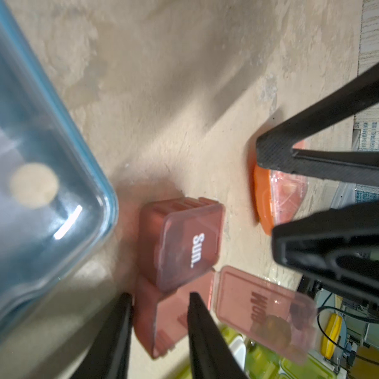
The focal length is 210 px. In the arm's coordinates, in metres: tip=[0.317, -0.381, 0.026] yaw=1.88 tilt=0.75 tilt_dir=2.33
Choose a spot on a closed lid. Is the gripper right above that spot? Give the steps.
Closed lid: at (192, 250)
Going straight down, the gripper lands at: (162, 303)
Error right in the picture ≈ 0.009 m
Error up in the picture ≈ 0.024 m
Picture right, in the arm's axes = (cos(yaw), sin(yaw)) = (cos(1.88), sin(1.88)) = (-0.304, 0.953)
Picture up, in the arm's axes = (-sin(yaw), cos(yaw)) = (-0.953, -0.304)
Move = error right × picture right + error up × picture up = 0.009 × (-0.304, 0.953) + 0.024 × (-0.953, -0.304) = (-0.026, 0.001) m
New position = tip + move = (0.317, -0.381) + (-0.026, 0.001) = (0.291, -0.380) m
Distance to move = √((-0.026)² + 0.001²) = 0.026 m
Lined up (within 0.02 m)? 0.026 ≥ 0.02, so no
